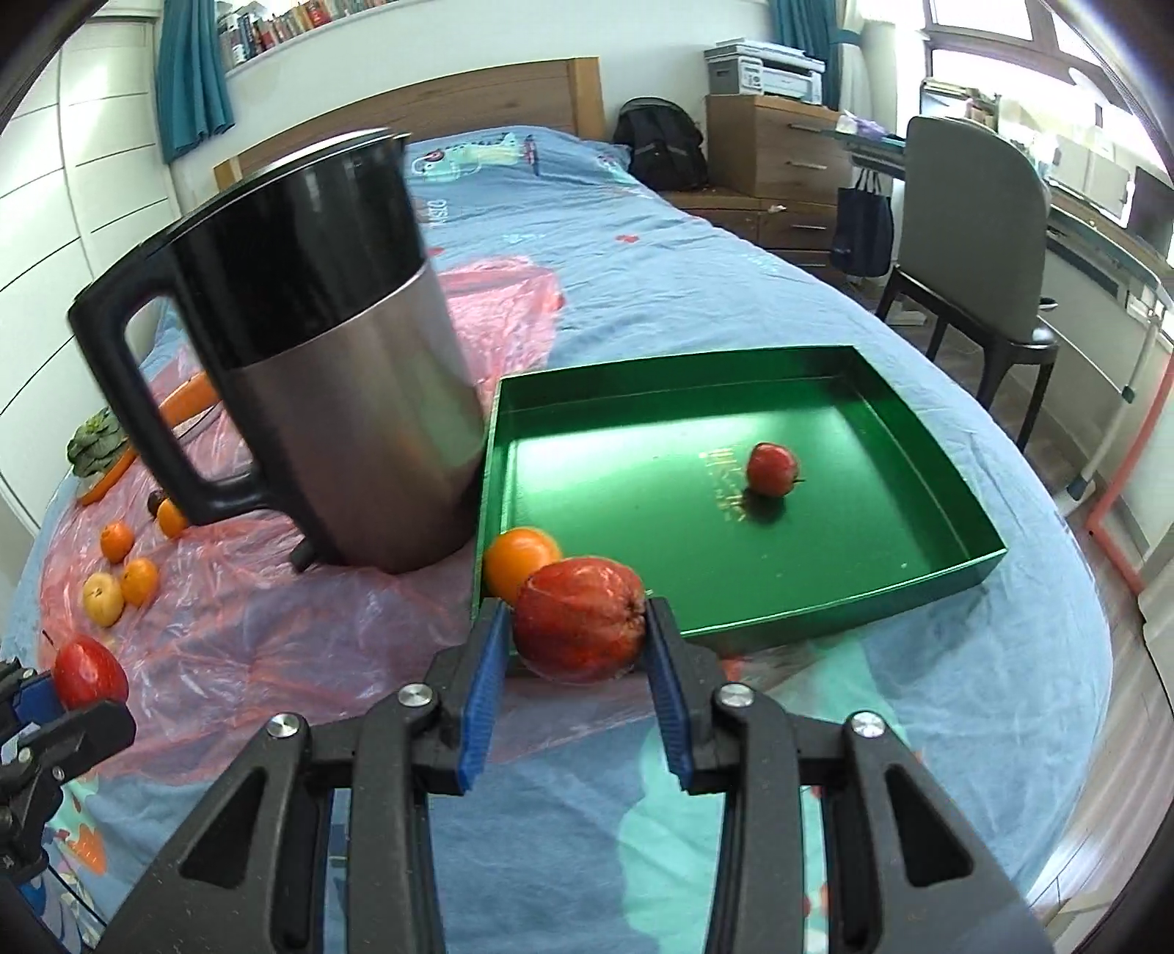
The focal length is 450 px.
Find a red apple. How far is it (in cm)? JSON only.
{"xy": [580, 610], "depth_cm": 10.3}
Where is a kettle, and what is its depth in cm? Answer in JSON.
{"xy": [303, 286], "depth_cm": 14.4}
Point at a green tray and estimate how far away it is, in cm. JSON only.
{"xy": [625, 459], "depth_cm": 29.8}
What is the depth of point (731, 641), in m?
0.186
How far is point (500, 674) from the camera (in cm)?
10.4
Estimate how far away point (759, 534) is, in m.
0.244
